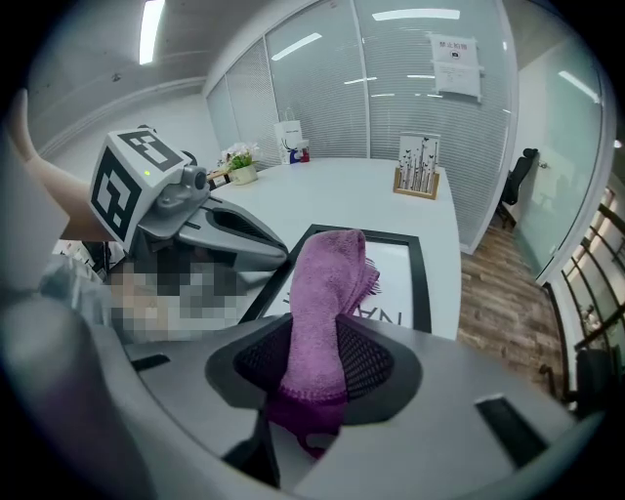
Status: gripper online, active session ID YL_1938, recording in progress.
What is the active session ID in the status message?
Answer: YL_1938
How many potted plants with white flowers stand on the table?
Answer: Just one
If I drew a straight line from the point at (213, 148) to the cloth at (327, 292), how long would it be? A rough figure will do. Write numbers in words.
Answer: three hundred eighty-eight centimetres
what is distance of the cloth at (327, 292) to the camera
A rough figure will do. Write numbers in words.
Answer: eleven centimetres
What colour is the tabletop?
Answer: White
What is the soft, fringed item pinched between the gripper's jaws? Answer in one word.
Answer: Cloth
